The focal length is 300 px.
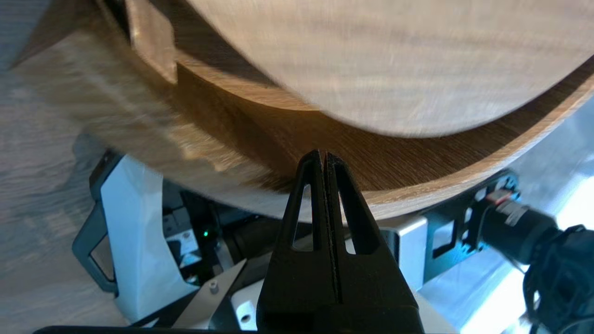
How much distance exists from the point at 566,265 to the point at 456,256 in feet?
0.54

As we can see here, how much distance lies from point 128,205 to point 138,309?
0.26 meters

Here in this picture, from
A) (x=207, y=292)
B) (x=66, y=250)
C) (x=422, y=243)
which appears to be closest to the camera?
(x=207, y=292)

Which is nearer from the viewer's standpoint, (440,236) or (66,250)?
(440,236)

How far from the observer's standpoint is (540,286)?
41.0cm

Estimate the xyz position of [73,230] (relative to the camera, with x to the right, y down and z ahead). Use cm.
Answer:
(-54.7, 14.9, 73.0)

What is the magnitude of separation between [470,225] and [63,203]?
84.9 centimetres

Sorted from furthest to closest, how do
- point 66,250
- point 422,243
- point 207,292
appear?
point 66,250 → point 422,243 → point 207,292

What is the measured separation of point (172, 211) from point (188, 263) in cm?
12.8

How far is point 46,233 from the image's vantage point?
0.71m

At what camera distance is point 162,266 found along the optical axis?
1.817ft

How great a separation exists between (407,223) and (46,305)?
94.6cm

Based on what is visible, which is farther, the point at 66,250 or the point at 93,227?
the point at 66,250

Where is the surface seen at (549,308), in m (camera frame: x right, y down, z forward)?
(0.337, 0.187, 0.400)

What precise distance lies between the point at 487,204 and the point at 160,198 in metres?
0.51

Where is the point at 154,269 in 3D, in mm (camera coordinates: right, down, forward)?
(-259, 181, 544)

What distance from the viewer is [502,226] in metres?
0.45

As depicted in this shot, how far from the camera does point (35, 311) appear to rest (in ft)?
2.58

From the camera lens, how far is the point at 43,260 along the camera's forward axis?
0.73m

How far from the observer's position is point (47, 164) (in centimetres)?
63.7

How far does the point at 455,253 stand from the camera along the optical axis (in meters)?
0.52

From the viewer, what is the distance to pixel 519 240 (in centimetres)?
42.5

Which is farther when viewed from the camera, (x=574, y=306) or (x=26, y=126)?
(x=26, y=126)
